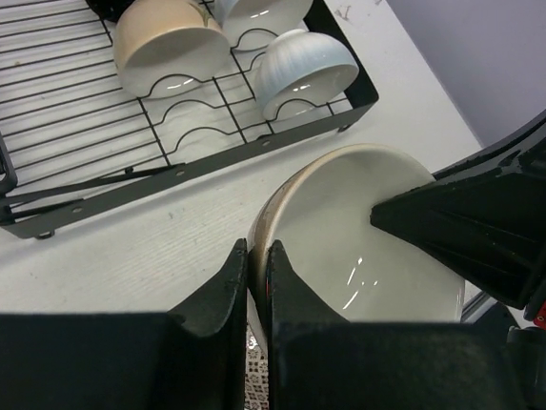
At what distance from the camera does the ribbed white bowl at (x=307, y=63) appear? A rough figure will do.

0.36 metres

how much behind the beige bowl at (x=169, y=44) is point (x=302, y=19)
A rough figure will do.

0.15 metres

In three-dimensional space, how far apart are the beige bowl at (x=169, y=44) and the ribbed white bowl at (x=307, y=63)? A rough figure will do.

0.13 metres

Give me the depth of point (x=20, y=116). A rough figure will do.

0.39 metres

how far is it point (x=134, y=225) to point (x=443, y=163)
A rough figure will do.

0.43 metres

